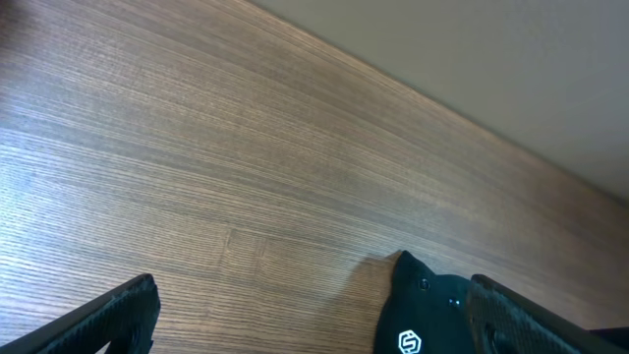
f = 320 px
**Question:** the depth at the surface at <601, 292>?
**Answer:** Approx. 58.4 cm.

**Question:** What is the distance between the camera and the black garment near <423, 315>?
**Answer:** Approx. 36.2 cm.

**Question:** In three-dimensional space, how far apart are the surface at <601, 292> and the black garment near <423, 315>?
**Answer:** Approx. 46.8 cm.

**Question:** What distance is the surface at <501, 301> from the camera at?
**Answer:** Approx. 7.8 cm.

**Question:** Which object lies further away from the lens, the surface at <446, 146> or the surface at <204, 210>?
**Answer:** The surface at <446, 146>.

